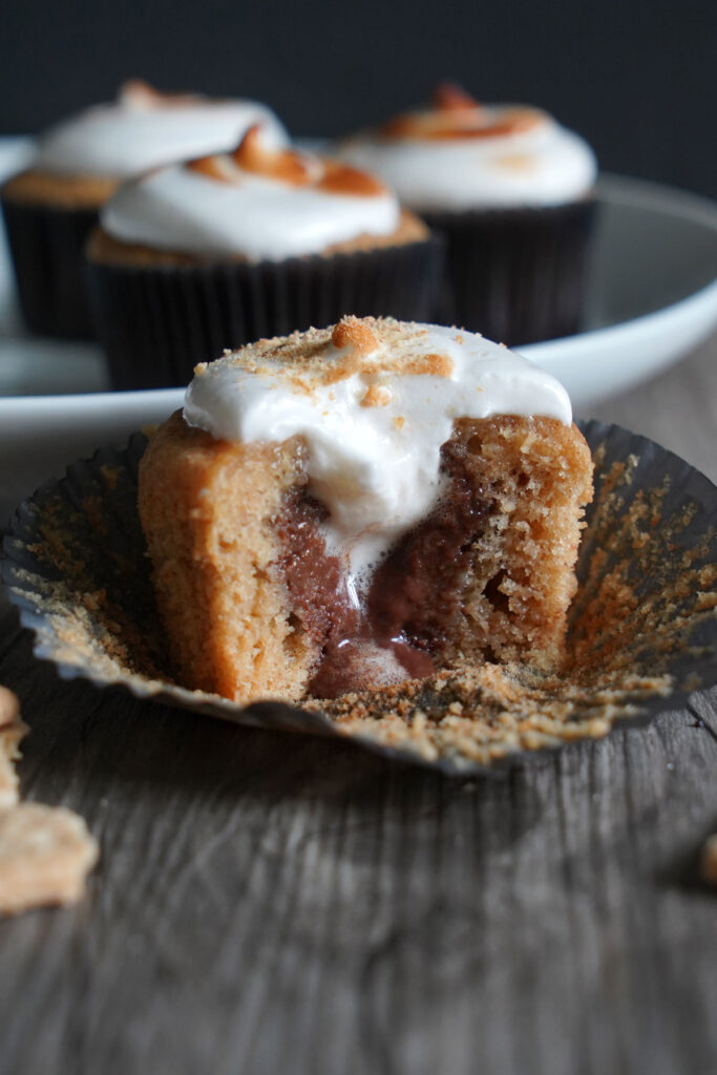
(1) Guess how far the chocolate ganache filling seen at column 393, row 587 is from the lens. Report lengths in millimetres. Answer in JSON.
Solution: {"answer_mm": 261}
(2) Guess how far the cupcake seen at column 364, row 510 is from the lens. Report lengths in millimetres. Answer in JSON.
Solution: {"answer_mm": 249}
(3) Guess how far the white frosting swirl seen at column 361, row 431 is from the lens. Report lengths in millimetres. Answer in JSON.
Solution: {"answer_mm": 243}
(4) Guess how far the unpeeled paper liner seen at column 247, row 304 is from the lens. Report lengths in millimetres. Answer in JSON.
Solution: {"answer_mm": 347}
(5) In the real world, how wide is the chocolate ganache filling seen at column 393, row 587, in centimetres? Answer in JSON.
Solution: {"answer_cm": 3.2}
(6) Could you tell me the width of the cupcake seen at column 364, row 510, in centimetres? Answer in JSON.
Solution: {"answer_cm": 6.4}
